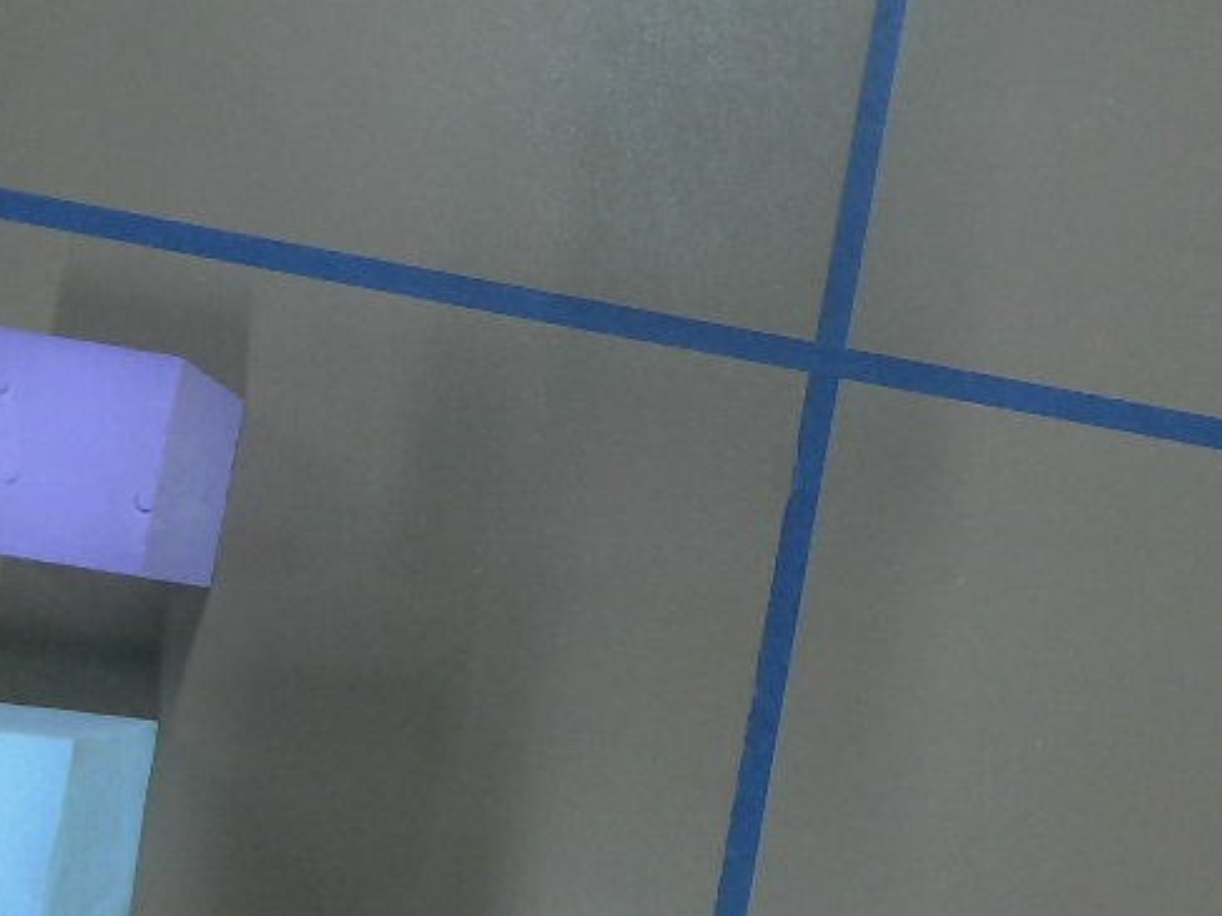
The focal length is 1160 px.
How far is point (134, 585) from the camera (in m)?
0.366
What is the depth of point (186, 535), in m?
0.338
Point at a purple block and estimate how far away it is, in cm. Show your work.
Location: (81, 452)
Endpoints: (64, 562), (100, 344)
Size in pixels = √((100 − 64)² + (562 − 344)²) = 221 px
Physical size ≈ 5.9 cm
Distance from the camera = focal length × physical size ÷ size in pixels = 1160 × 5.9 ÷ 221 = 31.0 cm
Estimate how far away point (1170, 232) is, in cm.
38.1
